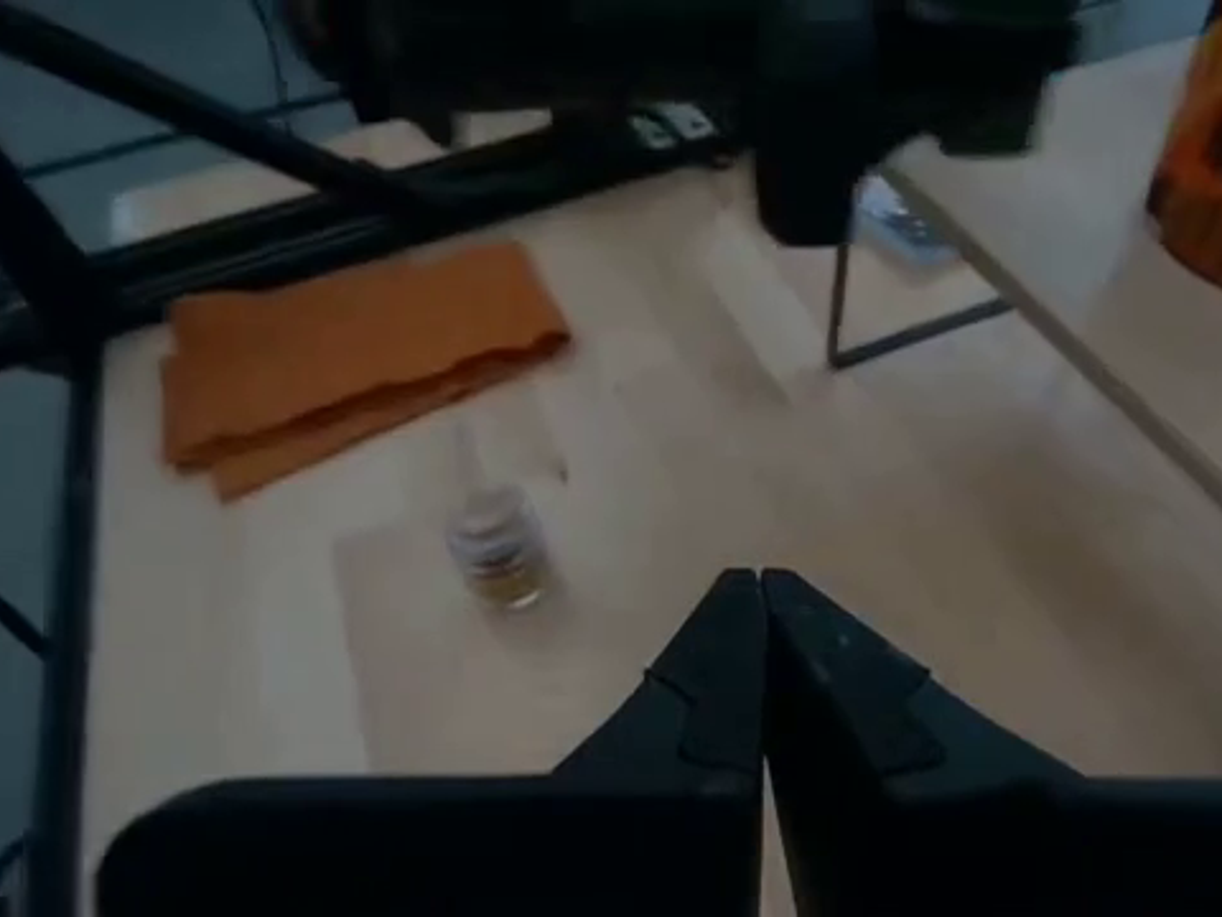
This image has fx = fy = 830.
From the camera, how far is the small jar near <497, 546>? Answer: 36.1 cm
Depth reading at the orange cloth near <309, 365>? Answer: 49.2 cm
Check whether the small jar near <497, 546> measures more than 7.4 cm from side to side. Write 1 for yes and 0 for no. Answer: 0
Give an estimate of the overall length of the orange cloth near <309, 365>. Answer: 24.0 cm
